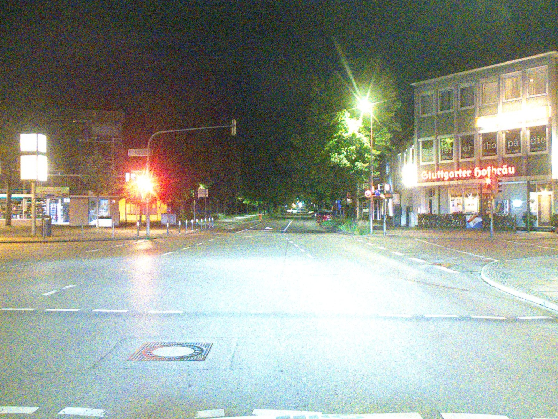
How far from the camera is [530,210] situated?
1430 inches

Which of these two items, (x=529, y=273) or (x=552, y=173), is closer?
(x=529, y=273)

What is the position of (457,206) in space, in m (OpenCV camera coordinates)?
(13.08, -0.23, 40.94)

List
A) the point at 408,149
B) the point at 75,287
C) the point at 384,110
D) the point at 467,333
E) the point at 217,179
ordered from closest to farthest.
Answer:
the point at 467,333, the point at 75,287, the point at 384,110, the point at 408,149, the point at 217,179

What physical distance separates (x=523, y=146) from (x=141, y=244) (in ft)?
77.4

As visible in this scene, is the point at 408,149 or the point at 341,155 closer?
the point at 341,155

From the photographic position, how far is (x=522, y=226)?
36.8 metres

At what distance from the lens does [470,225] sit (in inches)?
1460

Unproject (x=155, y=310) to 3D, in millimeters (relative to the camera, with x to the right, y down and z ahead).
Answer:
(-1862, 1453, 8550)

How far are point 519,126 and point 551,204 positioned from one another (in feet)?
20.0

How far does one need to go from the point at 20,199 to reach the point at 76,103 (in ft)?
34.5

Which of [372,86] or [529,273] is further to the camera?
[372,86]

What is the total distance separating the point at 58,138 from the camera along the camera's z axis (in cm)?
4413

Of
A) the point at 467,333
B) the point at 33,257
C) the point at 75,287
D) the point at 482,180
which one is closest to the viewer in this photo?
the point at 467,333

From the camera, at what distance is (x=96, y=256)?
19.3 meters

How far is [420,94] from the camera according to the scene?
40.5 m

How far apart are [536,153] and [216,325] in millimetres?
31523

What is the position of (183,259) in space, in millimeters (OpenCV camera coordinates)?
(-2897, 1436, 17198)

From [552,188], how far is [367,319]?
31958 mm

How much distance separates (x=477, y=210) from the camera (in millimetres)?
39346

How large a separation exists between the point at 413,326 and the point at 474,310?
182 centimetres

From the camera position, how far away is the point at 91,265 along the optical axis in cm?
1570

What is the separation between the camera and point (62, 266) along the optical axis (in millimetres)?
15411
